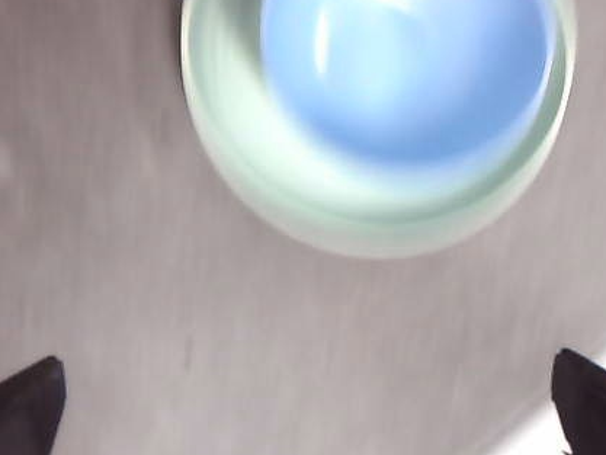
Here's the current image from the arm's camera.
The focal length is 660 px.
The surface at [350, 314] appears at a camera distance of 35.8 cm.
Between the surface at [496, 124] and the surface at [26, 401], the greater distance from the camera belongs to the surface at [496, 124].
The real-world distance between the surface at [221, 452] and the surface at [215, 419] is approximately 1.8 cm.
